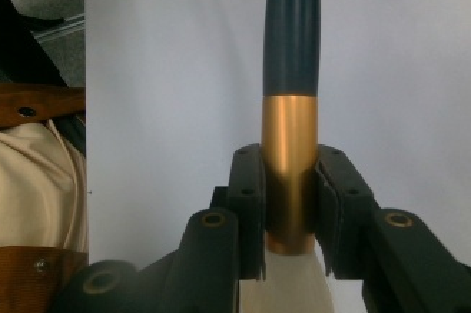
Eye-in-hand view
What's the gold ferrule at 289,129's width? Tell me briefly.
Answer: Roughly 1.3 centimetres.
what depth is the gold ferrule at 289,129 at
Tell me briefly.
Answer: It's about 7.8 centimetres away.
